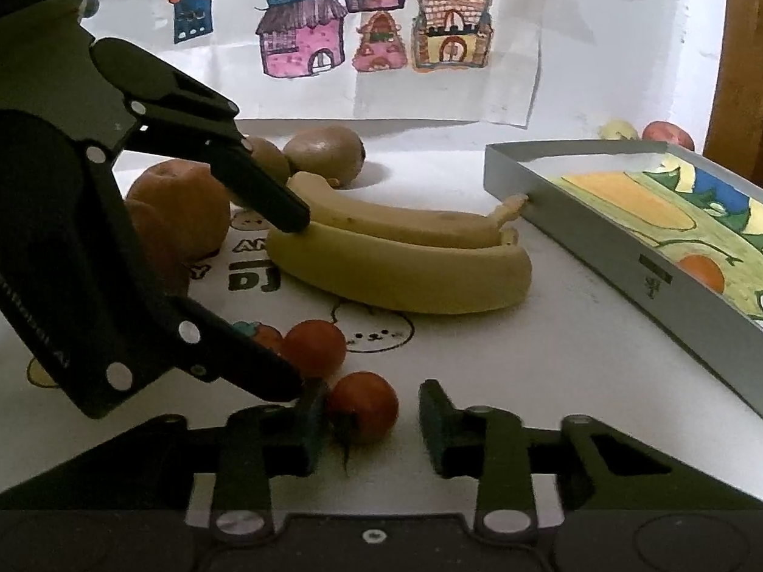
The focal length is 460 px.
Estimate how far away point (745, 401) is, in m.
0.158
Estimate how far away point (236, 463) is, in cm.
7.2
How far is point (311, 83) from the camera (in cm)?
37.7
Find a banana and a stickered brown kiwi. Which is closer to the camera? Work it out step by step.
Banana: pixel (361, 267), depth: about 21.1 cm
Stickered brown kiwi: pixel (330, 152), depth: about 32.5 cm
Compare the depths: 21.1 < 32.5
Answer: banana
